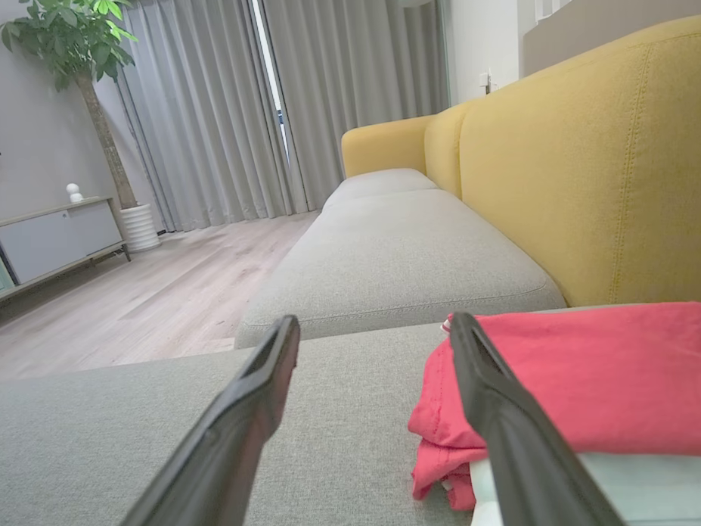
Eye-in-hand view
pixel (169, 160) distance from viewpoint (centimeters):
374
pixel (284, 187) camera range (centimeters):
373
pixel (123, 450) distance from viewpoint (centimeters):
29
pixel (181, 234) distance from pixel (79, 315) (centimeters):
193
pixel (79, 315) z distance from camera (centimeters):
188
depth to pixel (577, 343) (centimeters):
22
